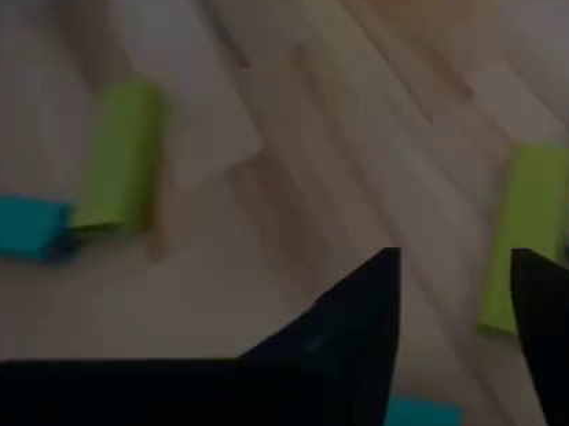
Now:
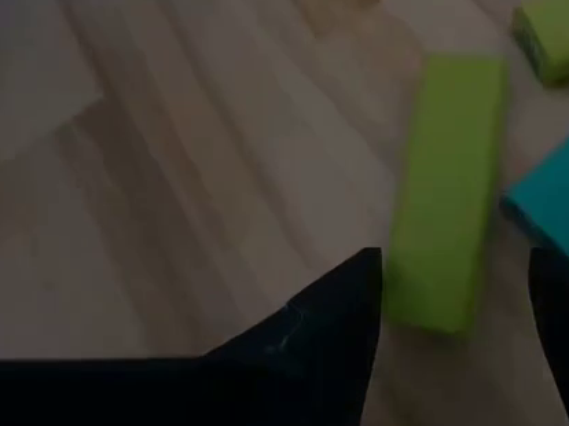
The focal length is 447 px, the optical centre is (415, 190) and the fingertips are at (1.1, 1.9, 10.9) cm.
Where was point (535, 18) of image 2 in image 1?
out of view
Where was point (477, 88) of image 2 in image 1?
[552, 168]
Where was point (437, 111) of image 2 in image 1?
[524, 183]
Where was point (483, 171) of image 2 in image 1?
[557, 227]
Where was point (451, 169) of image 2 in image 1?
[535, 225]
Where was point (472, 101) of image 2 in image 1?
[548, 177]
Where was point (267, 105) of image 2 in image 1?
[391, 168]
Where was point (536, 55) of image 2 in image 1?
out of view
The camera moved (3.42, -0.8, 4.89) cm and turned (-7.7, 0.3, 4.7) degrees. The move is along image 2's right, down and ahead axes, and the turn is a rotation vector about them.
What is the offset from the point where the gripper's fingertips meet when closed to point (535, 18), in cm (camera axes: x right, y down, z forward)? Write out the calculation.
Match in image 1: out of view, so can't triangulate
Depth by eye: about 12.9 cm
Right of the camera = (x - centre x) * depth / focal length = (535 - 415) * 12.9 / 447 = 3.5 cm
Down from the camera = (y - centre y) * depth / focal length = (18 - 190) * 12.9 / 447 = -5.0 cm
From the fingertips = (right, down, depth) - fingertips = (3.5, -5.0, 12.9) - (1.1, 1.9, 10.9) = (2.4, -6.9, 2.0) cm
Between the fingers? no
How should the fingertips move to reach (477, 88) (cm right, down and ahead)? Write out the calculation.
Match in image 1: (552, 168)
Lens distortion: small
With the camera's turn undone = (552, 168) rotated by (7.7, -0.3, -4.7) degrees = (547, 96)
Disparity in x = 547 - 477 = 70 px
Pixels from centre = 547 - 415 = 132 px
Depth = (focal length * move right - pixels from centre * move ahead) / disparity = (447 * 3.42 - 132 * 4.89) / 70 = (1528.74 - 645.48) / 70 = 883.26 / 70 = 12.6 cm
Right of the camera = (x - centre x) * depth / focal length = (477 - 415) * 12.6 / 447 = 1.7 cm
Down from the camera = (y - centre y) * depth / focal length = (88 - 190) * 12.6 / 447 = -2.9 cm
From the fingertips = (right, down, depth) - fingertips = (1.7, -2.9, 12.6) - (1.1, 1.9, 10.9) = (0.6, -4.8, 1.7) cm
Between the fingers? no
